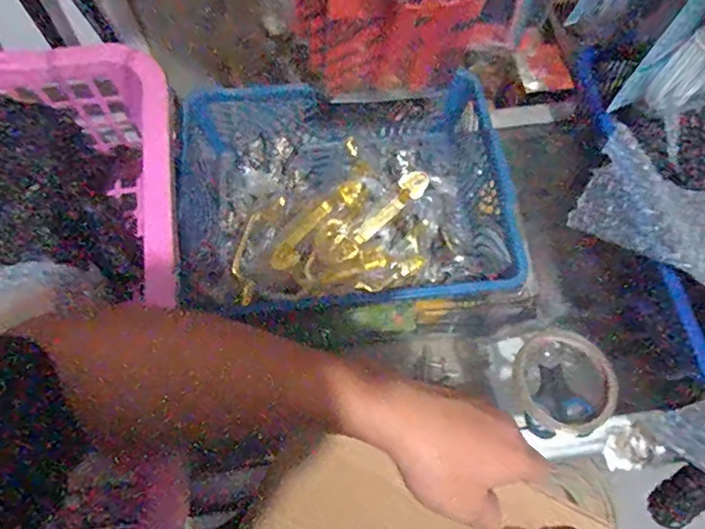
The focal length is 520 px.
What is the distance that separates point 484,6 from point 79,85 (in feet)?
1.189

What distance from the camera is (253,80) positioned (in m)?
0.496

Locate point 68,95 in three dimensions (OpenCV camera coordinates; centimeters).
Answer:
(-25.2, -15.0, 46.6)

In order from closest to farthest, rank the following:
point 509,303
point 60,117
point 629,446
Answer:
point 629,446 < point 60,117 < point 509,303

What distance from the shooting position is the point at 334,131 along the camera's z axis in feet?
1.763

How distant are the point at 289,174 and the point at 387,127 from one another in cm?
11.4

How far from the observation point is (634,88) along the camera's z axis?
0.436m

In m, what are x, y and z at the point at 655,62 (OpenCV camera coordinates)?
(0.246, -0.163, 0.416)

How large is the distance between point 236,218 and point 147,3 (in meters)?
0.196

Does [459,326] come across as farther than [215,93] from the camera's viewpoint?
Yes

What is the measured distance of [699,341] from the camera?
0.387 metres

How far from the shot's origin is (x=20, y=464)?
279 mm

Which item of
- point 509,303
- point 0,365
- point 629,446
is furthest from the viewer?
point 509,303

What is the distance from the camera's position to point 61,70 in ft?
1.479

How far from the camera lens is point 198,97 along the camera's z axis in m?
0.485

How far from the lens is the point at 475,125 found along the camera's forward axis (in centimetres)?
50.4

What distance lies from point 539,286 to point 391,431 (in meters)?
0.409

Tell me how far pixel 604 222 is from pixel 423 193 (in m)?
0.159

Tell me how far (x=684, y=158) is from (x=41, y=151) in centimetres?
60.6

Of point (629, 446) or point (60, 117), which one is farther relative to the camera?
point (60, 117)

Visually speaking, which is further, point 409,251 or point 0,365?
point 409,251

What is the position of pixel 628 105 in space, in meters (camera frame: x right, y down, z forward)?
(0.240, -0.138, 0.447)

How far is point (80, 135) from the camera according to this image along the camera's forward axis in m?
0.492
